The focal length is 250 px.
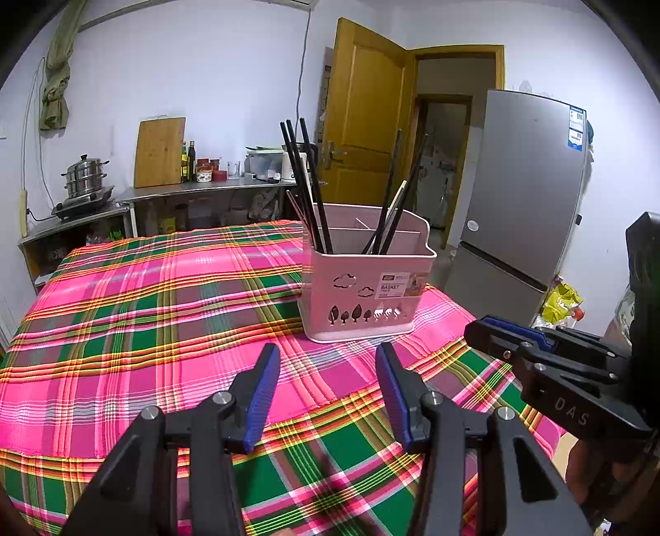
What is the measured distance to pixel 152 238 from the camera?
506 mm

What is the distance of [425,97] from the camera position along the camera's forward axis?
2497 millimetres

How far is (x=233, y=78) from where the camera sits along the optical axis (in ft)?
3.850

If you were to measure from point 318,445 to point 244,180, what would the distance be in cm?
149.6

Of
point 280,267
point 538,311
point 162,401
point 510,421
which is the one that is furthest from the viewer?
point 538,311

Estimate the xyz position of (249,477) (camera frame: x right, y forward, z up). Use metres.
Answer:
(-0.057, 0.142, -0.144)

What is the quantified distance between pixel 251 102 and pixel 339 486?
6.148 feet

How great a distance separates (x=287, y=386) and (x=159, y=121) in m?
1.663

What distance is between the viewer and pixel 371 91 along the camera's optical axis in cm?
136.9

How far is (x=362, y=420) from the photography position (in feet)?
0.658

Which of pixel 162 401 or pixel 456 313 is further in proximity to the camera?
pixel 456 313

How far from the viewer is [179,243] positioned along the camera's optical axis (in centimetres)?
50.0

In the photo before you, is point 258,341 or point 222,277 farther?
point 222,277

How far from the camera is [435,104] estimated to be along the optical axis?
8.552 ft

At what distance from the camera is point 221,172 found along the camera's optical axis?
54.38 inches

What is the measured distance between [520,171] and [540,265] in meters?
0.386

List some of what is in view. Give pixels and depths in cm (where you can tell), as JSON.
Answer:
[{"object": "plaid tablecloth", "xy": [144, 330], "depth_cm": 25.7}, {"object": "steel counter", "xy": [198, 190], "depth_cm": 106.8}, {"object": "open wooden door", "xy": [363, 111], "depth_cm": 142.7}, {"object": "pink utensil basket", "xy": [363, 289], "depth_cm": 27.0}, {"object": "steamer pot", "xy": [85, 177]}, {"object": "grey fridge", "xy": [524, 186], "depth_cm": 72.9}]

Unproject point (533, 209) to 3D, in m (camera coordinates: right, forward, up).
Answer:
(0.818, 0.722, 0.292)
